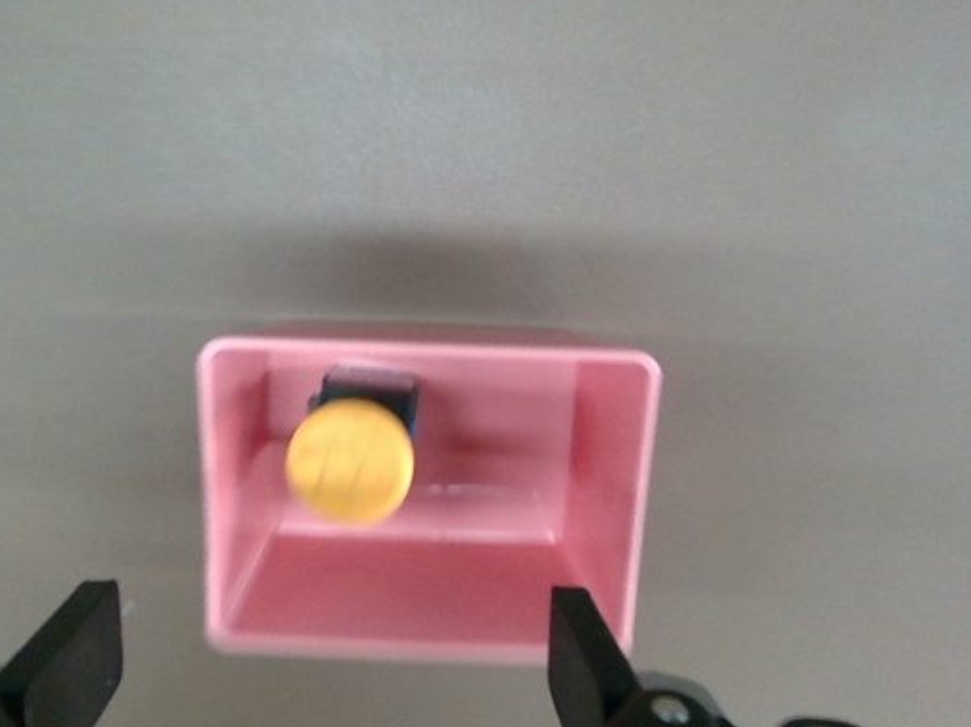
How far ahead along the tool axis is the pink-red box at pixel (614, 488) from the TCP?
3.5 inches
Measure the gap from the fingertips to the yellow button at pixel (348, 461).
2.5 inches
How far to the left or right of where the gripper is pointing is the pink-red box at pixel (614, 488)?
right 3.5 inches
